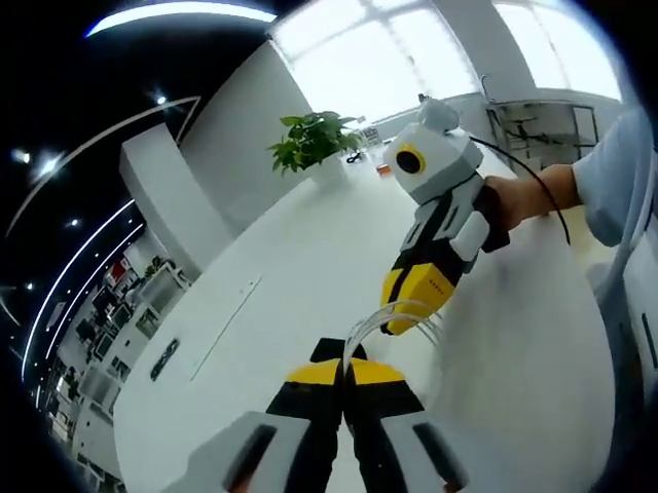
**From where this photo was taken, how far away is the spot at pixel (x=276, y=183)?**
around 2.58 meters

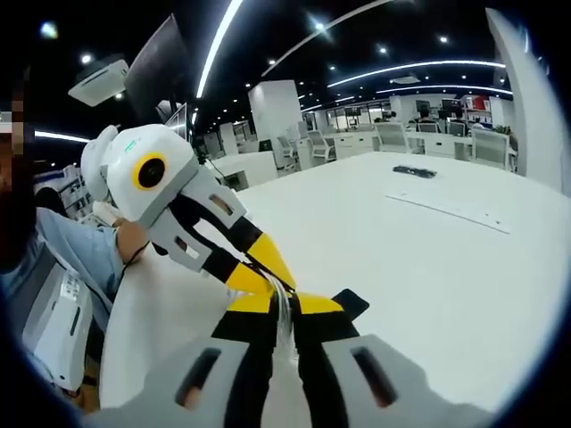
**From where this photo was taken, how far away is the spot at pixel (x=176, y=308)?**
around 0.18 meters

